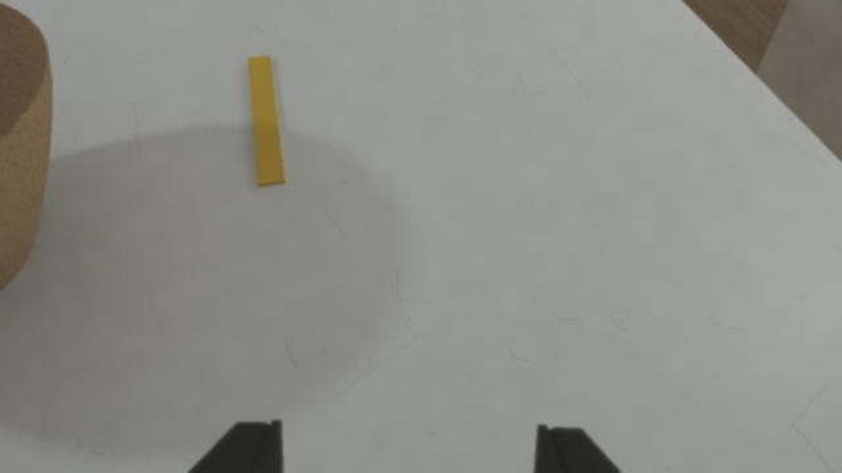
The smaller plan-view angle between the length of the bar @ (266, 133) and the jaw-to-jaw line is 77 degrees.
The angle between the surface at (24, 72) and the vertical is 23 degrees.
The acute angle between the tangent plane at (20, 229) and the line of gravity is 27 degrees.
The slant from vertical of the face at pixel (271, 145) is 90 degrees.
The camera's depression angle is 48 degrees.
